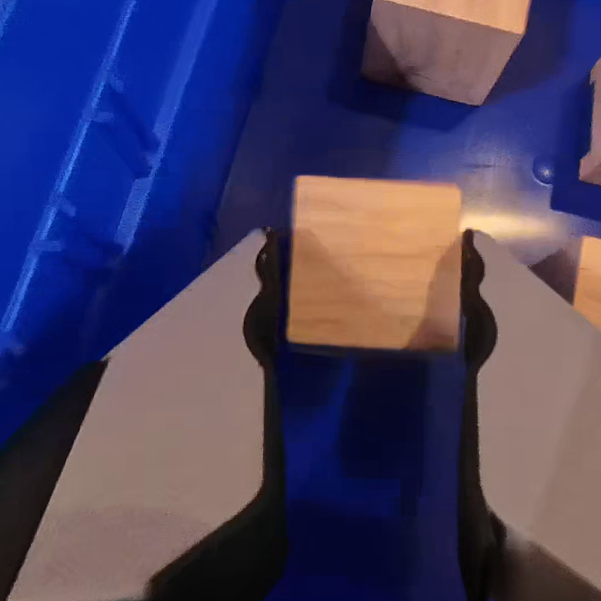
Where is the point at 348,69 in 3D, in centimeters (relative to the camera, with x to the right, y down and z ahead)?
(1.6, -7.1, 19.0)

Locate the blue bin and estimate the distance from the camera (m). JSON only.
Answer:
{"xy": [113, 115], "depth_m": 0.111}

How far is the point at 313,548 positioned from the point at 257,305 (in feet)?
0.292

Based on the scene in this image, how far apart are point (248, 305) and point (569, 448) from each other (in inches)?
2.20

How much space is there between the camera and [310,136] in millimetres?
186

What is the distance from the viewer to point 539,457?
0.075 m

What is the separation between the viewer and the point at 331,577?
0.544 feet

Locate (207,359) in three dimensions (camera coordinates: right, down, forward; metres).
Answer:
(-0.013, 0.009, 0.096)

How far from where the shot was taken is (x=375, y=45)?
169 millimetres

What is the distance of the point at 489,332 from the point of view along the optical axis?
3.92 inches

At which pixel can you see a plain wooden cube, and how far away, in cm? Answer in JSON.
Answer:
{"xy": [373, 267], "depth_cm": 13.1}

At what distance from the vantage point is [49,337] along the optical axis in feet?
0.373

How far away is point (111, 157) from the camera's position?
11.8 cm

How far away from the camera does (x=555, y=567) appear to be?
63 mm
